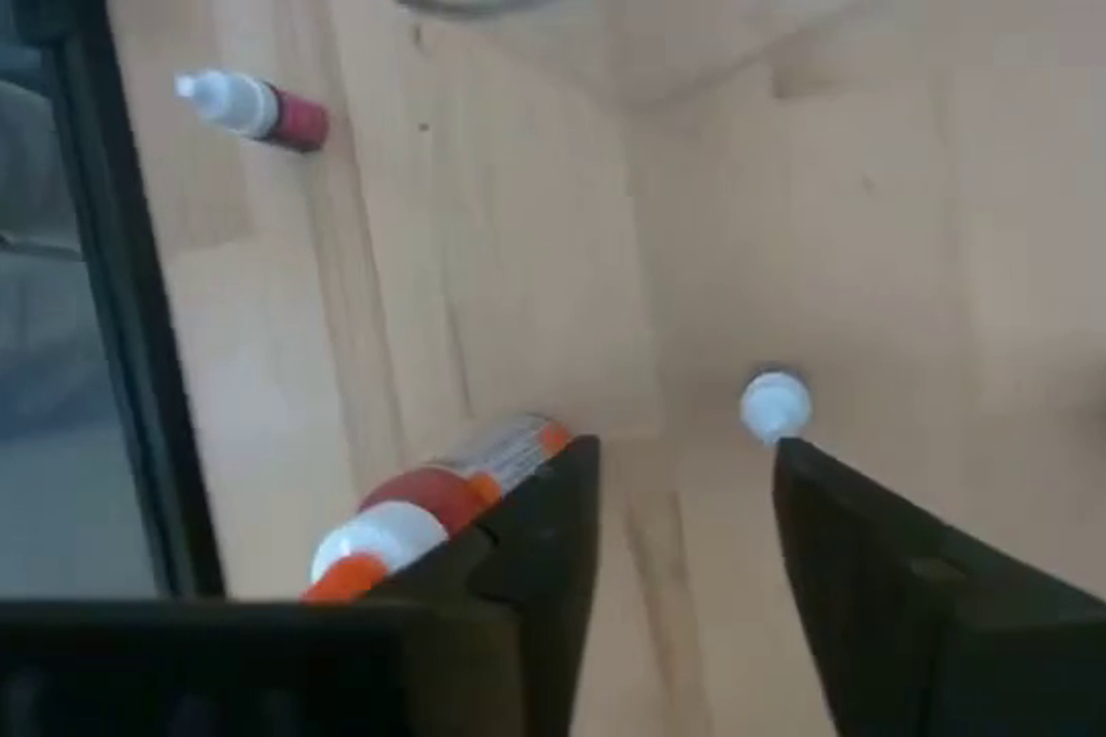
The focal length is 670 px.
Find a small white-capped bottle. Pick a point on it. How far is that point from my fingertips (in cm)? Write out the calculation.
Where the fingertips would meet: at (696, 478), depth ≈ 10.9 cm
Small white-capped bottle: at (775, 406), depth ≈ 18.8 cm
Ahead = object depth - fingertip depth = 18.8 - 10.9 = 7.9 cm
Right of the fingertips ≈ 3.0 cm
Down from the fingertips ≈ -0.7 cm
Straight-line distance = sqrt(ahead^2 + right^2 + down^2) = sqrt(7.9^2 + 3.0^2 + (-0.7)^2) = 8.5 cm
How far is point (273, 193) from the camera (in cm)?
22.9
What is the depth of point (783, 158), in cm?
19.0
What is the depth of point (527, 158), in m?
0.207
